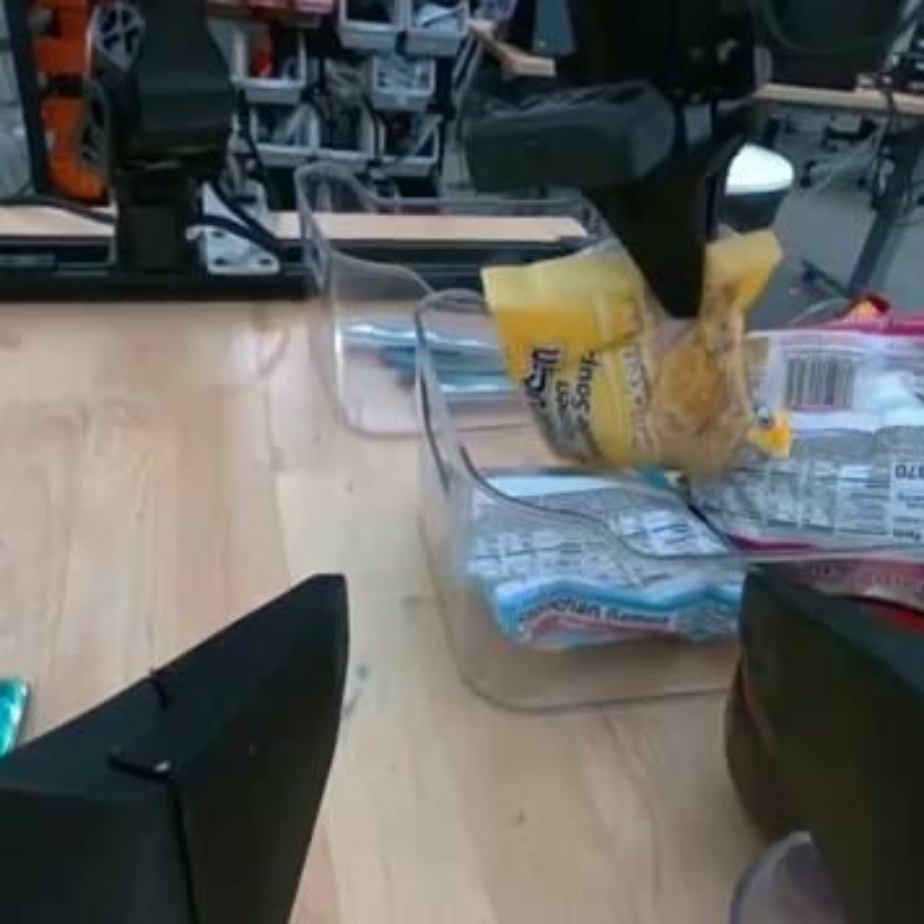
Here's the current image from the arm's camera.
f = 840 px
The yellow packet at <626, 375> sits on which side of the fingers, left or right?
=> Right.
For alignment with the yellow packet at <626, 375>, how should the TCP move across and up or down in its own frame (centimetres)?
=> 5.5 centimetres to the right; 3.1 centimetres down.
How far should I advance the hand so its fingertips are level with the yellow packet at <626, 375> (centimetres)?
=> 23.3 centimetres.
